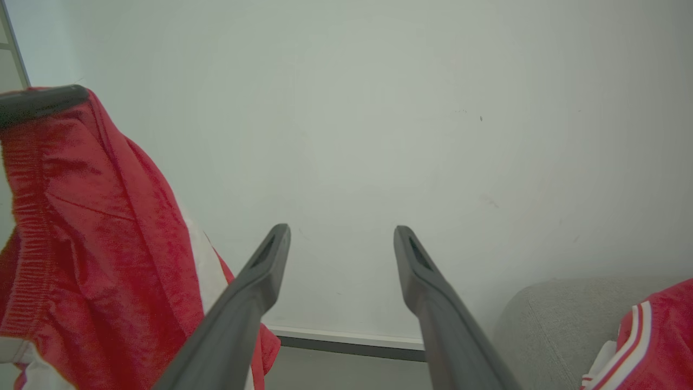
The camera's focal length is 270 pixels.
**what depth is pixel (243, 127) at
A) 32.6 cm B) 61.8 cm**
B)

**Which one is closer up, pixel (240, 154) or pixel (456, 190)?
A) pixel (240, 154) B) pixel (456, 190)**
B)

**I want to know how far pixel (352, 342) is from the camera.
A) 47.8 cm B) 114.0 cm C) 31.0 cm D) 73.8 cm**
D)

**Compute the depth of pixel (214, 237) in camera coordinates.
A) 75.4 cm B) 113.7 cm**
A)

**Quick one: depth of pixel (621, 96)?
A) 90.2 cm B) 41.2 cm**
B)

**Give me the range from the camera to pixel (383, 309).
A) 114.0 cm B) 69.2 cm C) 187.9 cm**
B)

